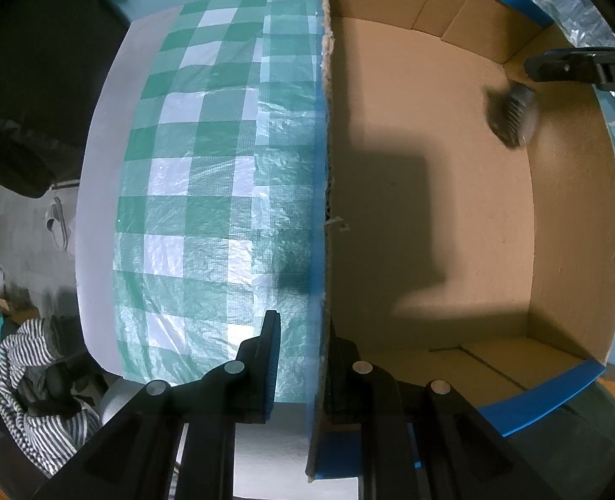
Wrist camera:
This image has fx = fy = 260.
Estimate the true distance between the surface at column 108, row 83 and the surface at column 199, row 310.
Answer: 24.6 cm
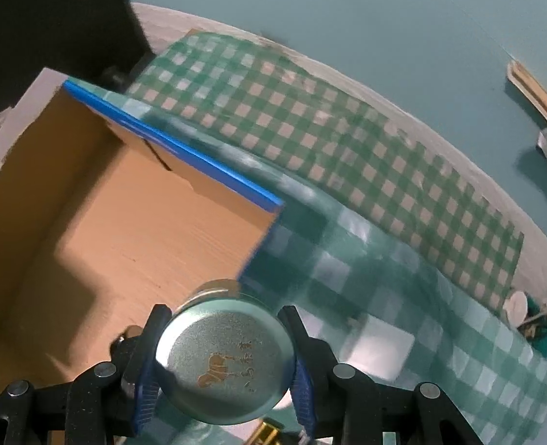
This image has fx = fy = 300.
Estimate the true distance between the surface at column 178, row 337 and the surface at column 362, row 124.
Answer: 69.3 cm
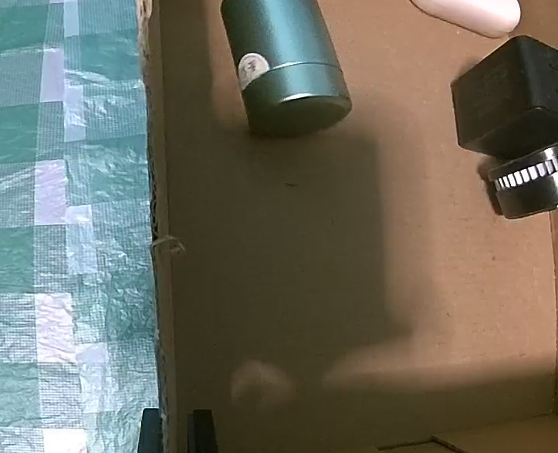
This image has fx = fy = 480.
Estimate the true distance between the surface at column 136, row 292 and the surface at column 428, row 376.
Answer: 14.2 cm
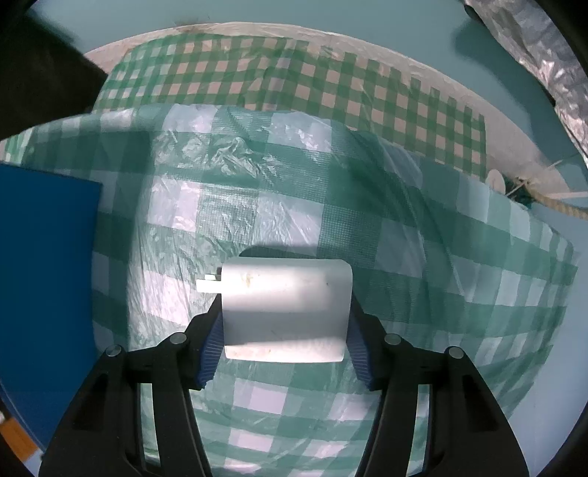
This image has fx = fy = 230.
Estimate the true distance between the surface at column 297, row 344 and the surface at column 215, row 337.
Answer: 3.8 cm
